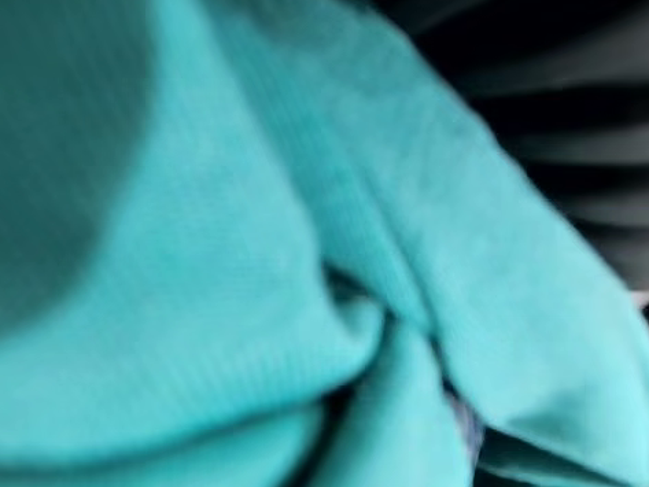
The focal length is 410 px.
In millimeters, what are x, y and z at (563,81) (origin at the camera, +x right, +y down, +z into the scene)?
(36, -25, 63)

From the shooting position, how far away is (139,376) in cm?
4.6

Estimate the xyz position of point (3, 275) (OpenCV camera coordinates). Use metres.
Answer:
(-0.032, 0.003, 0.042)

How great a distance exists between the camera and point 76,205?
0.137 feet

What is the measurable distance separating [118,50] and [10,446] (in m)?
0.042

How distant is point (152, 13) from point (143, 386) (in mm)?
38

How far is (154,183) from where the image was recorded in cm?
4.2

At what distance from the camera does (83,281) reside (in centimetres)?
4.2

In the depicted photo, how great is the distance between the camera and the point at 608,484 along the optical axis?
79 millimetres

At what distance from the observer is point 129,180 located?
4.1 cm

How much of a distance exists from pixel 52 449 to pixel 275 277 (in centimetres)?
3.0

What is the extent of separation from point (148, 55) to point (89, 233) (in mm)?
18

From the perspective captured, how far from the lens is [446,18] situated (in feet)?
0.207

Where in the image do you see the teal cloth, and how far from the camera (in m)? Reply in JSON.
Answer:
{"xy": [158, 246], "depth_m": 0.043}

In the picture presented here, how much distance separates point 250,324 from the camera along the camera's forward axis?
0.048 metres
